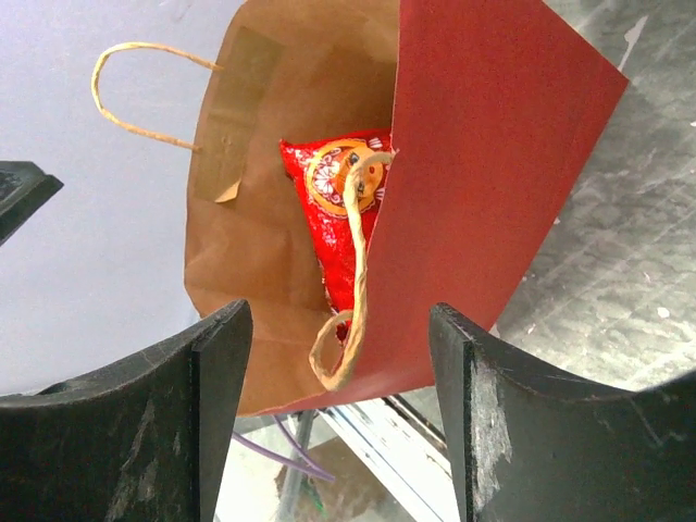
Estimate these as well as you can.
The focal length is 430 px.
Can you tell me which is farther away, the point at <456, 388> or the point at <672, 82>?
the point at <672, 82>
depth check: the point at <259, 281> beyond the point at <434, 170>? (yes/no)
yes
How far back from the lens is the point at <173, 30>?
around 0.597 meters
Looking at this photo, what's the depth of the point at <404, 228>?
around 0.222 meters
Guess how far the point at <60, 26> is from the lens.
around 0.517 meters
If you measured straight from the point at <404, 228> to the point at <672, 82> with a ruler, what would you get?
around 0.276 meters
